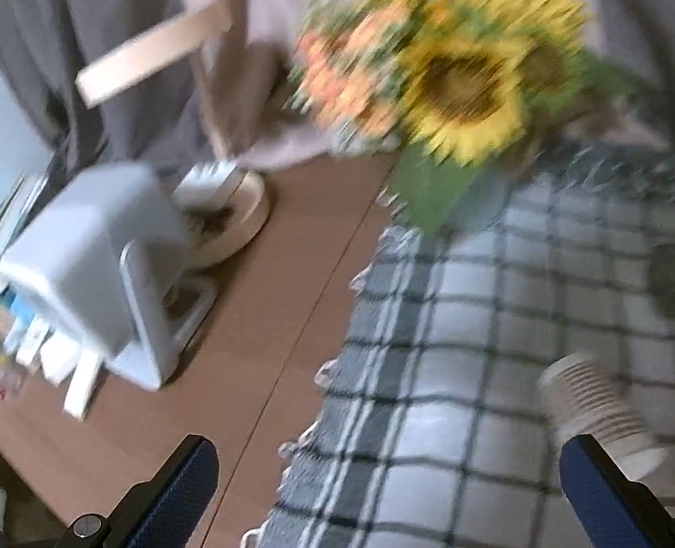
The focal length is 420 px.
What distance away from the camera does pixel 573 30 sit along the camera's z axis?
0.269 metres

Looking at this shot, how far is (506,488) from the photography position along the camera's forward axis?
24.9 cm

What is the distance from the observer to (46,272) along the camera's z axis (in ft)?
0.898

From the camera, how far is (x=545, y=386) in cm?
26.7

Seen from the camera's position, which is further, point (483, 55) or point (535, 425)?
point (535, 425)

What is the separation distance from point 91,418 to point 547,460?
0.456 m

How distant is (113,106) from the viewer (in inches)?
24.07

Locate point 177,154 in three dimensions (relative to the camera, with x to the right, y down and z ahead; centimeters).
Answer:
(-30.1, -22.7, 71.8)

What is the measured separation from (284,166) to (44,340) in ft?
1.462

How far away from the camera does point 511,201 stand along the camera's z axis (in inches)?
18.17

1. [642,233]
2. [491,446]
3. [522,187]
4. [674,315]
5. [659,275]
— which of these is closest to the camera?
[491,446]

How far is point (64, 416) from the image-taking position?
39.9 cm

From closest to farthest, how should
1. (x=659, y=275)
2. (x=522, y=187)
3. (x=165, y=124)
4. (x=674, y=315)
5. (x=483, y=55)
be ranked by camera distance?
(x=483, y=55)
(x=674, y=315)
(x=659, y=275)
(x=522, y=187)
(x=165, y=124)

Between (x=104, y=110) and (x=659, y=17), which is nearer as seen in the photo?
(x=659, y=17)

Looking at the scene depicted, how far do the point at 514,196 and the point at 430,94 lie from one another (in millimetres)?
247

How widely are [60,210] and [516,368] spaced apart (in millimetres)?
447

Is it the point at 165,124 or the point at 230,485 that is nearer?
the point at 230,485

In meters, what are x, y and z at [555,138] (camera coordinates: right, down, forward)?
(0.274, -0.184, 0.466)

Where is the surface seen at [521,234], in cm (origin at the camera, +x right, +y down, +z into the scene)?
(19.8, -4.6, 42.0)

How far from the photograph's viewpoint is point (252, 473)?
310 millimetres

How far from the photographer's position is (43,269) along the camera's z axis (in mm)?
275

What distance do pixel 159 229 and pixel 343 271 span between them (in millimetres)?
197

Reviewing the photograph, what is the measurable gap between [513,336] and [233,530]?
288mm
